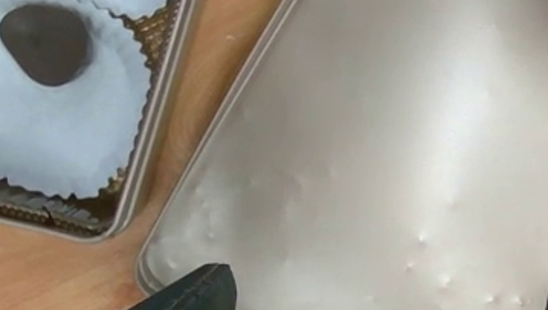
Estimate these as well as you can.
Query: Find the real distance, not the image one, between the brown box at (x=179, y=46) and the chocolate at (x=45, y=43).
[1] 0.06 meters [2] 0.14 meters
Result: [1] 0.06 meters
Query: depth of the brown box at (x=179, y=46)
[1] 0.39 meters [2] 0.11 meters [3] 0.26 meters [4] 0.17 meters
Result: [3] 0.26 meters
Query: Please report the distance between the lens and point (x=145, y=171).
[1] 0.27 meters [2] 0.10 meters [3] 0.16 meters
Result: [1] 0.27 meters
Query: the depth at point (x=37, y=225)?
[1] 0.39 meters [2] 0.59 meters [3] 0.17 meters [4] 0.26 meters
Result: [4] 0.26 meters
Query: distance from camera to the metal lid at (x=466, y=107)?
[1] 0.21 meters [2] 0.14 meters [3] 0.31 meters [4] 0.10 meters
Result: [3] 0.31 meters
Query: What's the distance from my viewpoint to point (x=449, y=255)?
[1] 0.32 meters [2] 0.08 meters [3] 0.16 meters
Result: [1] 0.32 meters
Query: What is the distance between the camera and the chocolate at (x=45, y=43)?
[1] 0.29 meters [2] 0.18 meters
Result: [1] 0.29 meters
